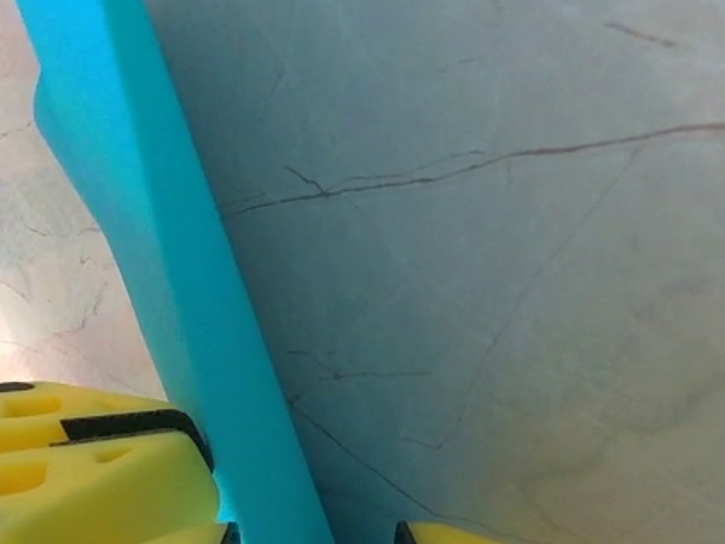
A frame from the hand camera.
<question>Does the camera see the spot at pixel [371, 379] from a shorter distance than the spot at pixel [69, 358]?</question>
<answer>Yes.</answer>
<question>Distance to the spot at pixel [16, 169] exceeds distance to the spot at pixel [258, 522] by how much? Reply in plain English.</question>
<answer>The distance from the camera to the spot at pixel [16, 169] minus the distance to the spot at pixel [258, 522] comes out to 4.6 centimeters.</answer>
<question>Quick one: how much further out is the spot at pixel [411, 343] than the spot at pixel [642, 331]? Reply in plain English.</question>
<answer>Compared with the spot at pixel [642, 331], the spot at pixel [411, 343] is farther from the lens by 2.0 centimeters.</answer>
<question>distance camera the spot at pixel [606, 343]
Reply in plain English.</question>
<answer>In camera coordinates, the spot at pixel [606, 343] has a depth of 7.6 centimeters.</answer>
